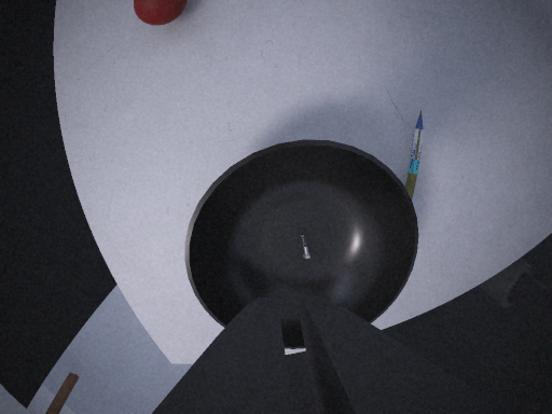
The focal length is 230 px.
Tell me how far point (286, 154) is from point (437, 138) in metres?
0.153

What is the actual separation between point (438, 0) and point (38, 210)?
2.404ft

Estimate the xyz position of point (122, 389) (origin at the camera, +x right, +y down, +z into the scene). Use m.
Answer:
(-1.383, 1.645, 1.328)

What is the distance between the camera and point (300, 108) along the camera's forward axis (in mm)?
170

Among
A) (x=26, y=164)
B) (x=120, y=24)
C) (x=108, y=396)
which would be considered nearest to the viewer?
(x=120, y=24)

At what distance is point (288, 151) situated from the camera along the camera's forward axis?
0.459 ft

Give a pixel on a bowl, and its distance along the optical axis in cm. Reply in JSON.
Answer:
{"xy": [288, 204], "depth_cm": 18.8}

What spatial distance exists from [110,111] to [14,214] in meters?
0.382

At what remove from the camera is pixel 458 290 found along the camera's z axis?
23.9cm

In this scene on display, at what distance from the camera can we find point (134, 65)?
0.492 ft

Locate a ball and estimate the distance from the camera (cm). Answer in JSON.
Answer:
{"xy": [159, 11], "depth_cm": 11.2}

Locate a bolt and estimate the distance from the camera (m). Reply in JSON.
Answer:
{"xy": [305, 247], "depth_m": 0.195}

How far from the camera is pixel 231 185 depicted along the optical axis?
0.153 m

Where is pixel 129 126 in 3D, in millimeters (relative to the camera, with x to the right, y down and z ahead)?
(-125, -69, 166)

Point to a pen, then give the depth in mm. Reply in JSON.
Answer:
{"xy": [415, 156], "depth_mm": 176}

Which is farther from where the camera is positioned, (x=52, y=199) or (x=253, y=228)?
(x=52, y=199)

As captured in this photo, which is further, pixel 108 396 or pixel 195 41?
pixel 108 396

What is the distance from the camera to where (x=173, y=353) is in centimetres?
24.7

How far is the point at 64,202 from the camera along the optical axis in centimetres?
40.0

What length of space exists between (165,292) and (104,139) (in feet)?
0.537

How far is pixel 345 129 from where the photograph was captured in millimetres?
176
